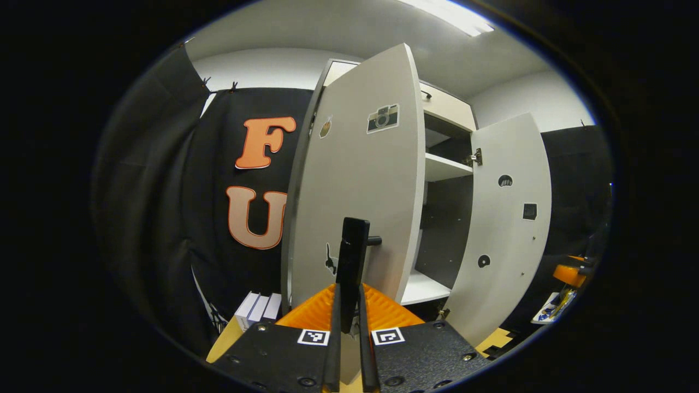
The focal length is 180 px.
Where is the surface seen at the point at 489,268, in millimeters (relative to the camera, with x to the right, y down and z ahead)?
(420, 236, 353)

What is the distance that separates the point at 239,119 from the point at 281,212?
621 millimetres

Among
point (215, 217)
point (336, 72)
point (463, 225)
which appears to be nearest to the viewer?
point (336, 72)

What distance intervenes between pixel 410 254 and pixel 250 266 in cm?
89.5

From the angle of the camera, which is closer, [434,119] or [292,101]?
[434,119]

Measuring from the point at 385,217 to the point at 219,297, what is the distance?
1.153 meters

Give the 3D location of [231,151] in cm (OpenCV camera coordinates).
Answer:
(-59.8, -27.3, 71.0)

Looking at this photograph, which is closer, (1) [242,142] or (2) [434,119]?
(2) [434,119]

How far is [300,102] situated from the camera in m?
0.802

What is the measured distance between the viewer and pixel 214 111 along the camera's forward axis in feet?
2.173

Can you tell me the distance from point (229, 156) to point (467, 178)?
3.393 ft

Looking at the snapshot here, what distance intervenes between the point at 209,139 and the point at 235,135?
0.168m

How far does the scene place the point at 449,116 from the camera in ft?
1.294

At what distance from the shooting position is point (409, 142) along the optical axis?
156mm

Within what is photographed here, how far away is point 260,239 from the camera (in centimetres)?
75.2

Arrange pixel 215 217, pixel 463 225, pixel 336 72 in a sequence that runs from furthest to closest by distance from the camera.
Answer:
1. pixel 215 217
2. pixel 463 225
3. pixel 336 72

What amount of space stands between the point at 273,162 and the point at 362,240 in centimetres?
76.5

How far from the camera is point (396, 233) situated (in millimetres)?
154

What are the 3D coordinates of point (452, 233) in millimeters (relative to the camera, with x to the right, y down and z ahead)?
(360, 138, 516)

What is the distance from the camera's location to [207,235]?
2.204 ft

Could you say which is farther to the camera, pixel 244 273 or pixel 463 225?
pixel 244 273

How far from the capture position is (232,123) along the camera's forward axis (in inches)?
27.73

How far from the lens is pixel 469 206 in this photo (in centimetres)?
46.6
